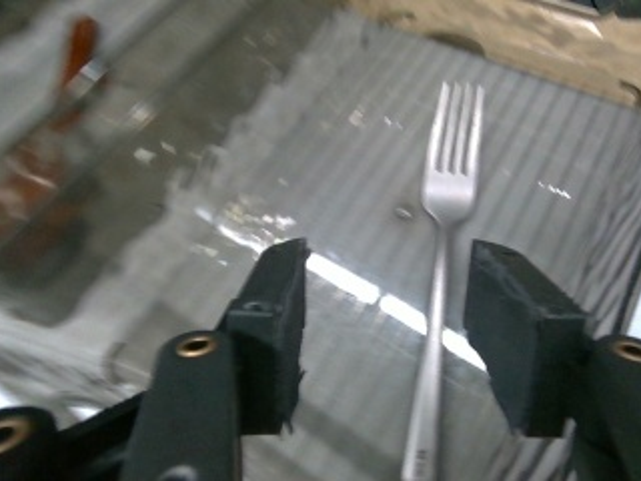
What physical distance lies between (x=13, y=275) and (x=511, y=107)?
10.26 inches

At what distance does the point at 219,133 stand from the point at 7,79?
15.1 cm

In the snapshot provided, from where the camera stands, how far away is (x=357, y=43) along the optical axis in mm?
256

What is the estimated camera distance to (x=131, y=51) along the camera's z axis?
27.6 cm

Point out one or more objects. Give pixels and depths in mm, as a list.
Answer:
- fork (445,229): 194 mm

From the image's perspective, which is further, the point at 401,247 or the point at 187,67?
the point at 187,67

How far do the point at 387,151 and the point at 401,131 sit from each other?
15 mm

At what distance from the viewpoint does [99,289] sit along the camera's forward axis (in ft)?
0.67

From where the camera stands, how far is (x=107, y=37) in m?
0.28

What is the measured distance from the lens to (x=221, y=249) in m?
0.21

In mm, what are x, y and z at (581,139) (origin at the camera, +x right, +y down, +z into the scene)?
(131, -51, 210)

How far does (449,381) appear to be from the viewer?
6.51 inches

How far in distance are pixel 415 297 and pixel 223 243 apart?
92 mm

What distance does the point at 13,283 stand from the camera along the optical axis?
8.29 inches

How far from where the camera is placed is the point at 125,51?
0.909 ft

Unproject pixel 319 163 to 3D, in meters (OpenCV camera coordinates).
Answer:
(0.000, -0.039, 0.221)

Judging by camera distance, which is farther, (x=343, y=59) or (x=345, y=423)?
(x=343, y=59)

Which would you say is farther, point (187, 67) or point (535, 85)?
point (187, 67)
